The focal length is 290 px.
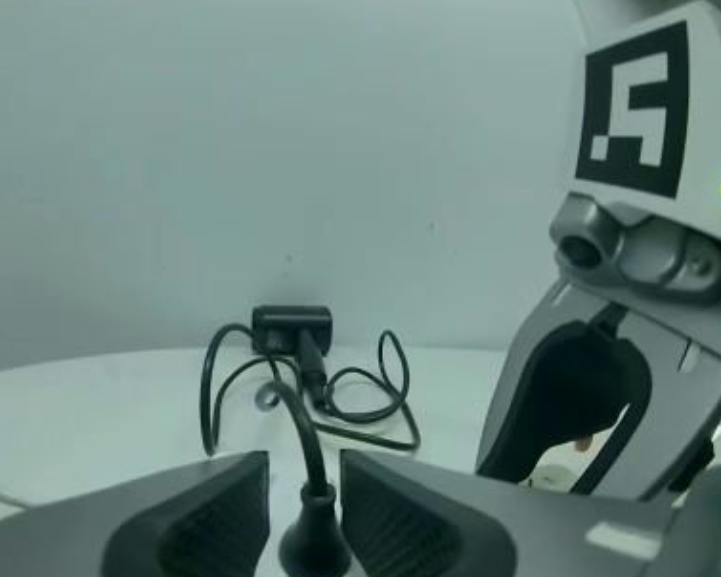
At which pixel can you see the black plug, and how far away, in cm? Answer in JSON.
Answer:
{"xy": [310, 543], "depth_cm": 7.9}

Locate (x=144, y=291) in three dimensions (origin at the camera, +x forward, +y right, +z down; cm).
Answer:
(39.7, -35.8, 0.0)

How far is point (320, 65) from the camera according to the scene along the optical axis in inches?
16.72

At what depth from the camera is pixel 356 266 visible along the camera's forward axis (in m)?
0.472

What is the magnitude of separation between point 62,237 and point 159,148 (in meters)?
0.248

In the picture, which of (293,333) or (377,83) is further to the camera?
(377,83)

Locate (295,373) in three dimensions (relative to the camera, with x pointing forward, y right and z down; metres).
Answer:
(0.327, -0.076, 0.102)

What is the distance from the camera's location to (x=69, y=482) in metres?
0.101

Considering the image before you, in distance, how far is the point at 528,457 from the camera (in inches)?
4.68

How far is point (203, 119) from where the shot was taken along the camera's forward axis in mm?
391

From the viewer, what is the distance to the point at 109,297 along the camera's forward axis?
38.2cm

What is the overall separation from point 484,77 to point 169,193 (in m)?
0.618

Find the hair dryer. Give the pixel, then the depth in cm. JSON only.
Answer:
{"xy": [293, 333], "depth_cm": 38.8}

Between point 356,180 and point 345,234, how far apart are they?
0.089 m

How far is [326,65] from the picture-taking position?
1.400ft

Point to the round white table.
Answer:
(18, 436)

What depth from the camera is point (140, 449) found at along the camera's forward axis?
6.04 inches

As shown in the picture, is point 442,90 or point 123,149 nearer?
point 123,149

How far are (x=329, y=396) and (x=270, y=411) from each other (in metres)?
0.059

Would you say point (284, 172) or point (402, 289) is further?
point (402, 289)
